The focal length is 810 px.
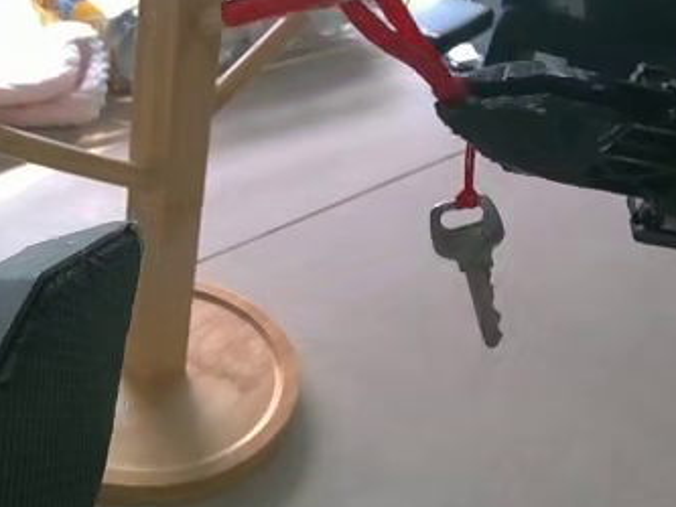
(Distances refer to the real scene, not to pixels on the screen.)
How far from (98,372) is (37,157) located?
0.210 m

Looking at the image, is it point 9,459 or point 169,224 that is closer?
point 9,459

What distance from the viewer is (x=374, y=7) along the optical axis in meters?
0.248

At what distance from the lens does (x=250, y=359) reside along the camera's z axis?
0.378m

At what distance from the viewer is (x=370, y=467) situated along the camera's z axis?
0.346m

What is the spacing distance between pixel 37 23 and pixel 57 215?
0.254m

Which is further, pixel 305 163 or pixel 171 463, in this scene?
pixel 305 163

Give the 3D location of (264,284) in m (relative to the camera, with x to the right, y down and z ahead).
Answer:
(-0.040, 0.017, 0.444)

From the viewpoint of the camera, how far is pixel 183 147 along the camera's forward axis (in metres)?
0.299

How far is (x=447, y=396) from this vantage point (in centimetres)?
39.2

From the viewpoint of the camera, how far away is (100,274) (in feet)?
0.283

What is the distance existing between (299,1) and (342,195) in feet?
1.023

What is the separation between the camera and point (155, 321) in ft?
1.142

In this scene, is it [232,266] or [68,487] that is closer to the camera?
[68,487]

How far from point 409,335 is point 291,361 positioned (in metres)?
0.075

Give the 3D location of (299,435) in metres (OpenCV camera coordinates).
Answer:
(-0.017, 0.078, 0.355)

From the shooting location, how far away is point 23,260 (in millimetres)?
82
